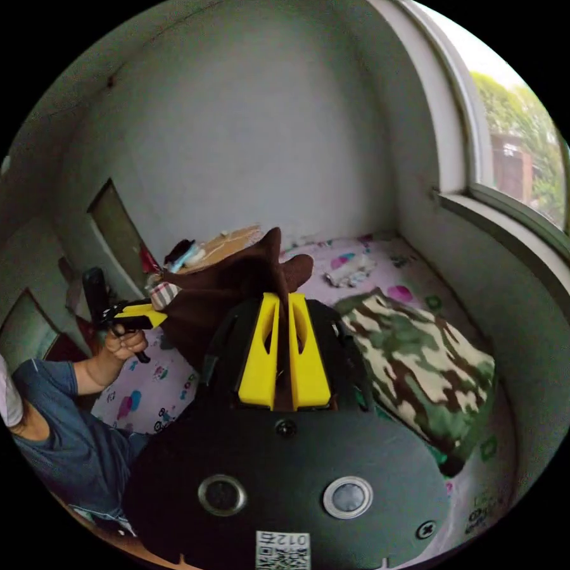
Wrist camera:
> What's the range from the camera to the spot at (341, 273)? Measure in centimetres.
93.3
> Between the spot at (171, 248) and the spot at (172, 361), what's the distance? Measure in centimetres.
114.7
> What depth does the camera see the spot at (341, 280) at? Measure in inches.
35.6
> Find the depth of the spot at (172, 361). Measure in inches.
30.7
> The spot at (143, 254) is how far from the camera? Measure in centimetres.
154.5
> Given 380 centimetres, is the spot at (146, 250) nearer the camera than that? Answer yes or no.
yes
